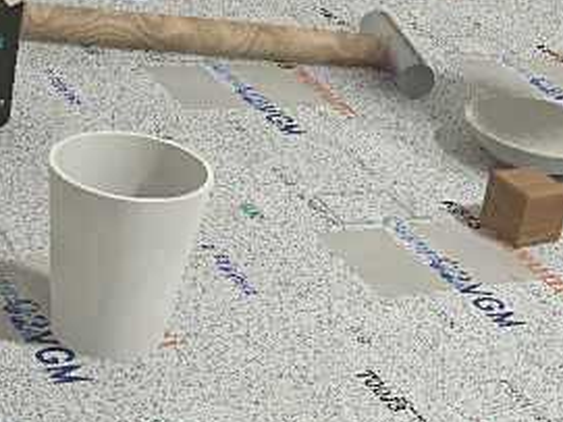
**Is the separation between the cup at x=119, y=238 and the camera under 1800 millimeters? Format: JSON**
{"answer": true}

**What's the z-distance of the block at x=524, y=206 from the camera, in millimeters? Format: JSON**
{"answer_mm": 984}

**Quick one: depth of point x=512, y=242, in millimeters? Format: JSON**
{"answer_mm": 996}

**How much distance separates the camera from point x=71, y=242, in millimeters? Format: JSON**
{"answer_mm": 783}

